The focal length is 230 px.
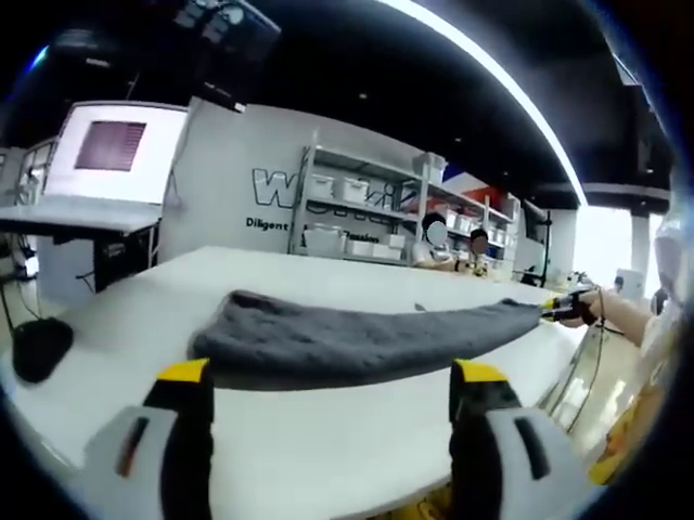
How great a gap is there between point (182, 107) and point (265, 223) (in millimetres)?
2444

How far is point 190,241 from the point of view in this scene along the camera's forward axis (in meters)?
2.307

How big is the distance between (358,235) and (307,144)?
144.0cm

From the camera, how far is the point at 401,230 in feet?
10.964

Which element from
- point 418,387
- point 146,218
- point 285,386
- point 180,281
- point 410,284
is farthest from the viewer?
point 410,284

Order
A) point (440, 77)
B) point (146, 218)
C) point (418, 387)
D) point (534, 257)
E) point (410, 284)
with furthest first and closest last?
point (534, 257), point (440, 77), point (410, 284), point (146, 218), point (418, 387)

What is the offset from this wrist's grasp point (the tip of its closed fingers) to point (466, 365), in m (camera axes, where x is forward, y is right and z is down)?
(-0.031, 0.066, 0.003)

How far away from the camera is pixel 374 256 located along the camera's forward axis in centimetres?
259.1

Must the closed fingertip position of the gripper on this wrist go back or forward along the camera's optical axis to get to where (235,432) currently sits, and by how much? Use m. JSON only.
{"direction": "back", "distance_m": 0.019}

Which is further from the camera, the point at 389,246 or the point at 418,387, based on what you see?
the point at 389,246

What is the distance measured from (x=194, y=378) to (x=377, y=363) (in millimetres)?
166

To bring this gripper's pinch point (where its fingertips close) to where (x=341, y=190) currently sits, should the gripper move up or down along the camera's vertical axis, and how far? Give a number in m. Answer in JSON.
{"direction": "up", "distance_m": 0.795}

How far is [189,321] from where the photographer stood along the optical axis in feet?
0.807

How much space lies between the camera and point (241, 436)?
0.104 meters

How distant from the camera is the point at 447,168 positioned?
3.720 meters

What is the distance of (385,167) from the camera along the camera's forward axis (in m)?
2.574

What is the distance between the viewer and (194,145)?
210.5cm

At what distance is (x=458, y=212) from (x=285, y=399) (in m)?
4.456

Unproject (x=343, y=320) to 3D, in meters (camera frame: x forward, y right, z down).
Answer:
(0.309, 0.003, 0.084)

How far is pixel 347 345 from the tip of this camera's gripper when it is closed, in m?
0.105

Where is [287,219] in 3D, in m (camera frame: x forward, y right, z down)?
(2.787, -0.670, -0.510)

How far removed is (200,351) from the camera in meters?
0.145

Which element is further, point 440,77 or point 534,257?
point 534,257

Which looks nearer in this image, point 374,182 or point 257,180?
point 257,180

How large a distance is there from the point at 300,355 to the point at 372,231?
3119 mm

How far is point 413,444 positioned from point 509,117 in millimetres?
3654

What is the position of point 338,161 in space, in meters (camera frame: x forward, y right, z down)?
(2.621, -0.028, -1.203)
